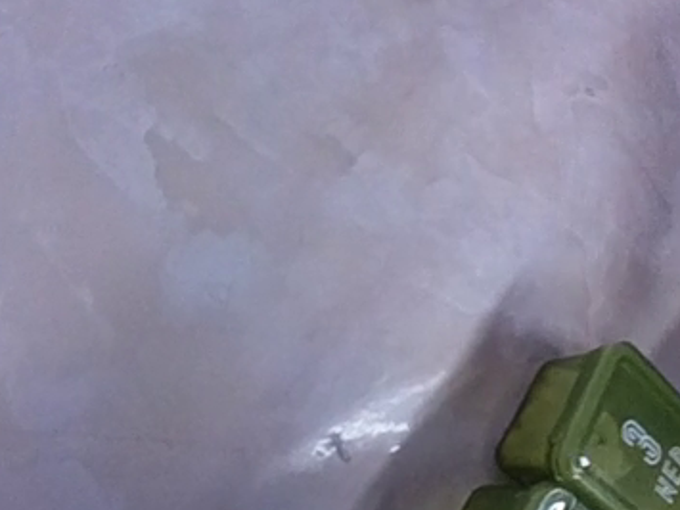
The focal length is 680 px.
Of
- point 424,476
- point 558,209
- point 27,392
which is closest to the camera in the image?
point 27,392

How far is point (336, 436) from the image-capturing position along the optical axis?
115 millimetres

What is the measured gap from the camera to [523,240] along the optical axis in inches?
5.54

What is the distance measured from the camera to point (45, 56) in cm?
11.1

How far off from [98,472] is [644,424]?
9.4 cm

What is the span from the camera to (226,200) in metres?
0.118

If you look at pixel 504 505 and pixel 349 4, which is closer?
pixel 504 505

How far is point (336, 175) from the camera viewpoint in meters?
0.127

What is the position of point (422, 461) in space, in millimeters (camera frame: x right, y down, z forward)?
(15, 38, 120)

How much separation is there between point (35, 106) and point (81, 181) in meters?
0.016

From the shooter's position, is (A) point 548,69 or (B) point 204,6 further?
(A) point 548,69

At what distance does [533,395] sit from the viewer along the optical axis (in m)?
0.124

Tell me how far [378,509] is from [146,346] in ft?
0.162

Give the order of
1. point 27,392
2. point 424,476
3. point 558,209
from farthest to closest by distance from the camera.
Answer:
1. point 558,209
2. point 424,476
3. point 27,392

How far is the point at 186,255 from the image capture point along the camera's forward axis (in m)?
0.113

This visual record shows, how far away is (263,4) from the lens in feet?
0.429

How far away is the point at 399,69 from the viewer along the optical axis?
139mm

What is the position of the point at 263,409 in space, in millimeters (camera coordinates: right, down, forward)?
(-13, 26, 111)

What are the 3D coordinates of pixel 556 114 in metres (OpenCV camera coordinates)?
(0.052, -0.034, 0.155)

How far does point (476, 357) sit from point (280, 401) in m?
0.040

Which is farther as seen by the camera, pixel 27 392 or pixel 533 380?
pixel 533 380

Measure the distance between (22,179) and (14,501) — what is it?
0.172 feet

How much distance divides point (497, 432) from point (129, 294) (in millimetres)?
74
